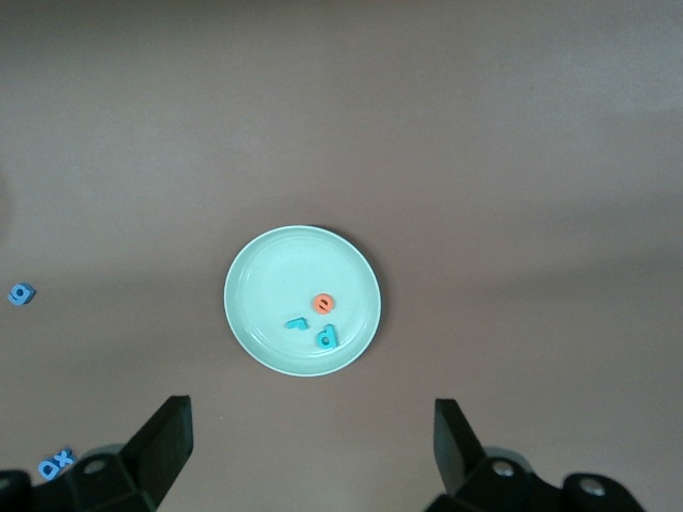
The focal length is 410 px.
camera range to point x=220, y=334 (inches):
22.2
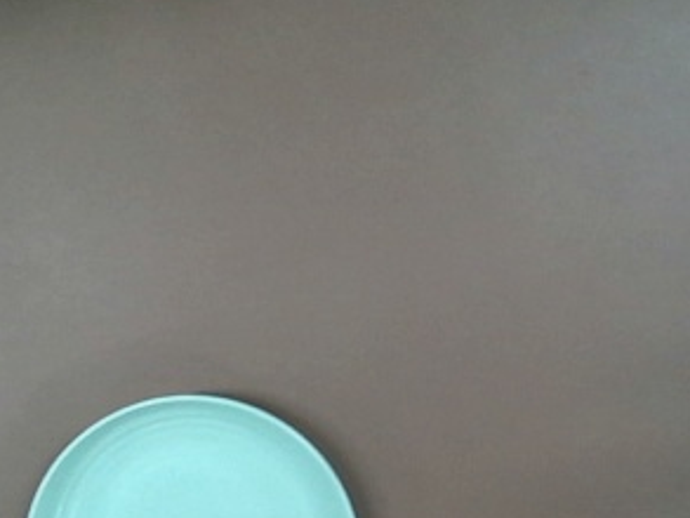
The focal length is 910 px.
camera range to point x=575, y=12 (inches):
21.9
